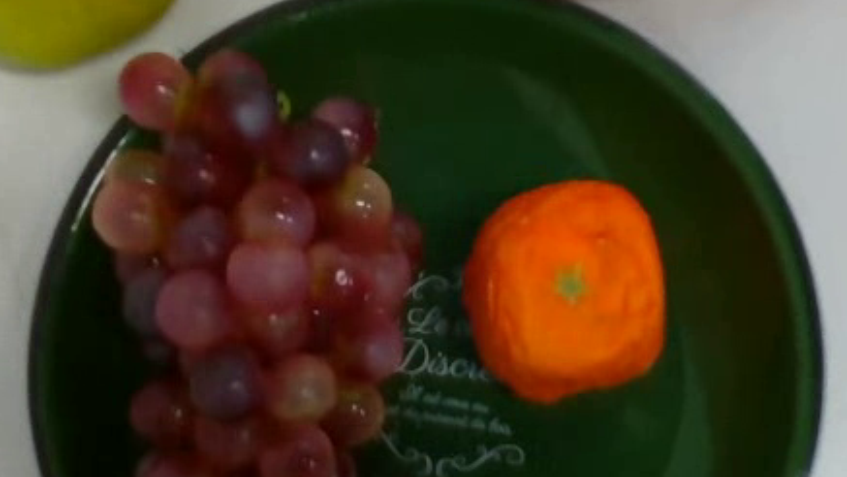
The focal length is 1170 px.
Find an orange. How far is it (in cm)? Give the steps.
Location: (564, 280)
Endpoints: (539, 189), (589, 388)
Size in pixels = sqrt((589 - 539)**2 + (388 - 189)**2) = 205 px
Actual size ~ 5.6 cm
Depth = focal length * actual size / size in pixels = 1170 * 5.6 / 205 = 32.0 cm
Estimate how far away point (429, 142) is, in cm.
36.1
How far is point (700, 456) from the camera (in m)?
0.346
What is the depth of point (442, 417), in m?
0.353
